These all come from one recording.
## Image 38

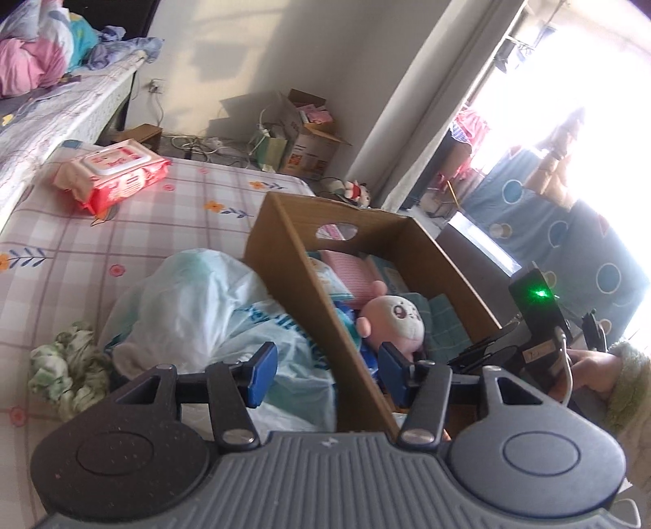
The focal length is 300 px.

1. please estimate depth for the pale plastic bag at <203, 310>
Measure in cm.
21 centimetres from the camera.
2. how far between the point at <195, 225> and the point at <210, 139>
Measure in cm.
roughly 163 centimetres
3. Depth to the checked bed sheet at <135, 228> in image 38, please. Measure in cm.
The depth is 37 centimetres.
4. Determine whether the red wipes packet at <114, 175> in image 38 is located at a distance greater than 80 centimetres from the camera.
no
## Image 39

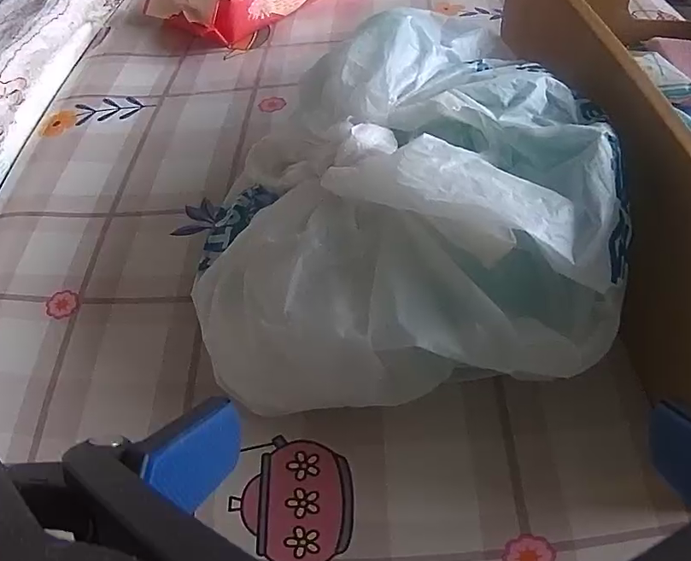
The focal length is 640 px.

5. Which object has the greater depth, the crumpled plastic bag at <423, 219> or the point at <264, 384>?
The point at <264, 384>, I'd say.
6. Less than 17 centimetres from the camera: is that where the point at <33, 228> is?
no
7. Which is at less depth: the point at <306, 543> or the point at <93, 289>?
It's the point at <306, 543>.
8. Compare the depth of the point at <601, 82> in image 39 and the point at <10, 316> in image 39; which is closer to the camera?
The closer one is the point at <601, 82> in image 39.
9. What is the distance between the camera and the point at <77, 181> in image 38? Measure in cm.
About 31 centimetres.
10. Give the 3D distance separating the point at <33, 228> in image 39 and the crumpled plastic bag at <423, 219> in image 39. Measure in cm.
They're about 28 centimetres apart.
